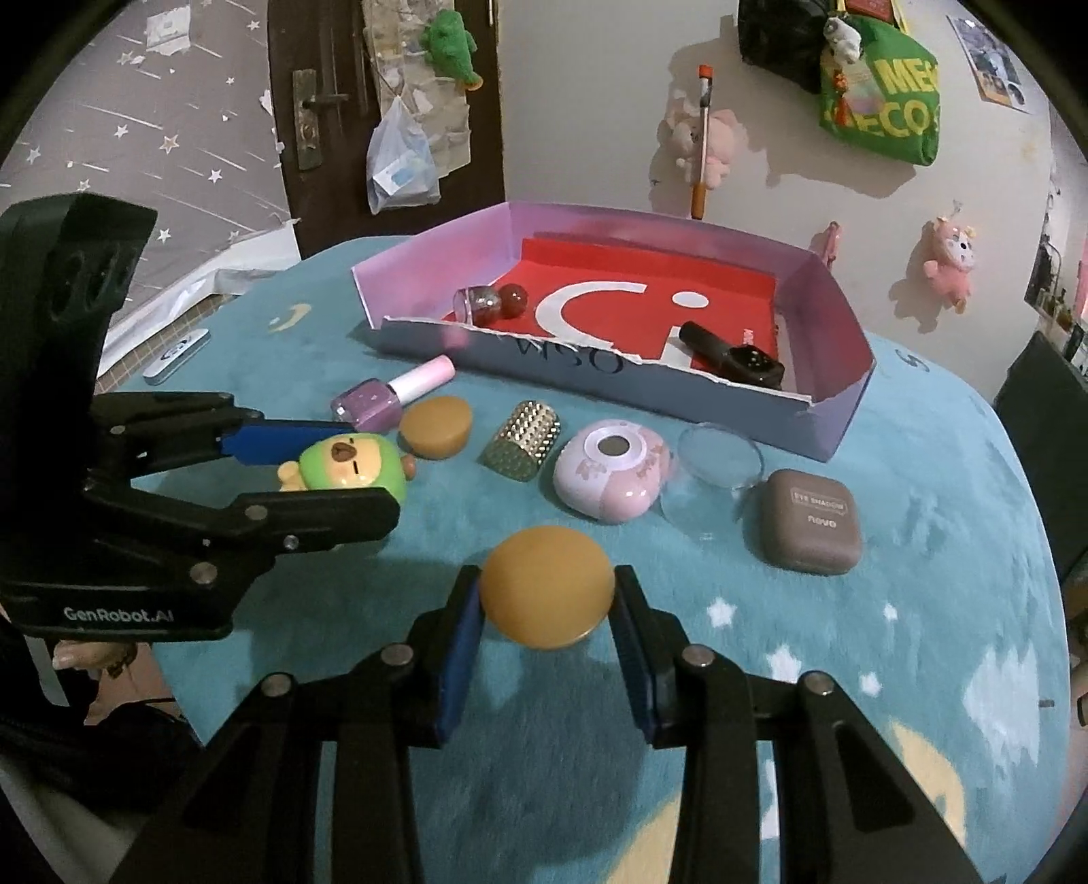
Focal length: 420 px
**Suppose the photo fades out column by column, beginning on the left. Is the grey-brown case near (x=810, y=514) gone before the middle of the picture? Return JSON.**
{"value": "no"}

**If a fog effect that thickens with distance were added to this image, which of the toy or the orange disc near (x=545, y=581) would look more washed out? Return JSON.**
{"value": "the toy"}

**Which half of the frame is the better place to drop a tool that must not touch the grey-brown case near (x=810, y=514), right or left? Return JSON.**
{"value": "left"}

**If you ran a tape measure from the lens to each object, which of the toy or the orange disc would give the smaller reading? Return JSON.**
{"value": "the orange disc"}

